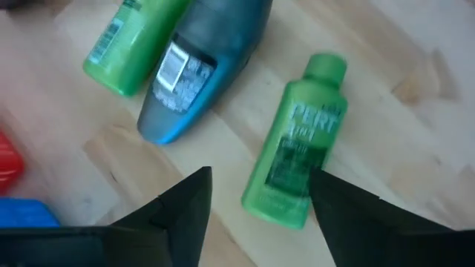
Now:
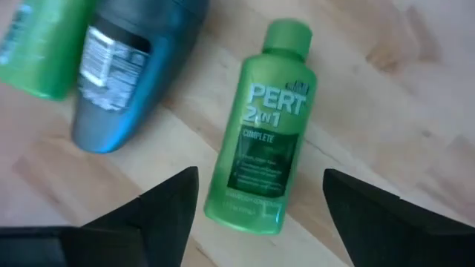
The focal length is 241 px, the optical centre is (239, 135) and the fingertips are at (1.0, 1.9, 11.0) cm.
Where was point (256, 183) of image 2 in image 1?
[288, 185]
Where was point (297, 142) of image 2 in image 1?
[326, 155]
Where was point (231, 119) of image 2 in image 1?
[272, 130]
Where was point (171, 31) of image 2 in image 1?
[233, 53]
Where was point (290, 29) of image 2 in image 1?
[330, 61]
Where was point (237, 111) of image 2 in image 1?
[278, 124]
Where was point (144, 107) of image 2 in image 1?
[199, 111]
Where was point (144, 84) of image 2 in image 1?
[204, 93]
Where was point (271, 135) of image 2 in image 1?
[305, 147]
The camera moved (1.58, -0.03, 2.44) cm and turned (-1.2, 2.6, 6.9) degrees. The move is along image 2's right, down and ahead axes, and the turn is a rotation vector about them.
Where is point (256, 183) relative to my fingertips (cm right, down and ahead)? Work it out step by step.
In image 1: (288, 185)
Lens distortion: small
Without the rotation = (288, 185) rotated by (1.2, -2.6, -6.9) degrees = (282, 174)
Shift in x = 282 - 256 = 26 px
Pixels from centre = 282 - 239 = 43 px
Depth = (focal length · move right - pixels from centre · move ahead) / shift = (241 · 1.58 - 43 · 2.44) / 26 = (380.78 - 104.92) / 26 = 275.86 / 26 = 10.6 cm
Right of the camera = (x - centre x) · depth / focal length = (256 - 239) · 10.6 / 241 = 0.7 cm
Down from the camera = (y - centre y) · depth / focal length = (183 - 135) · 10.6 / 241 = 2.1 cm
Offset = (right, down, depth) - fingertips = (0.7, 2.1, 10.6) - (1.0, 1.9, 11.0) = (-0.3, 0.2, -0.4) cm
Between the fingers? yes
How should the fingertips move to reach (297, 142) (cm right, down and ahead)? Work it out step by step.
In image 1: (326, 155)
Lens distortion: small
Without the rotation = (326, 155) rotated by (1.2, -2.6, -6.9) degrees = (315, 140)
Shift in x = 315 - 297 = 18 px
Pixels from centre = 315 - 239 = 76 px
Depth = (focal length · move right - pixels from centre · move ahead) / shift = (241 · 1.58 - 76 · 2.44) / 18 = (380.78 - 185.44) / 18 = 195.34 / 18 = 10.9 cm
Right of the camera = (x - centre x) · depth / focal length = (297 - 239) · 10.9 / 241 = 2.6 cm
Down from the camera = (y - centre y) · depth / focal length = (142 - 135) · 10.9 / 241 = 0.3 cm
Offset = (right, down, depth) - fingertips = (2.6, 0.3, 10.9) - (1.0, 1.9, 11.0) = (1.6, -1.6, -0.1) cm
Between the fingers? maybe
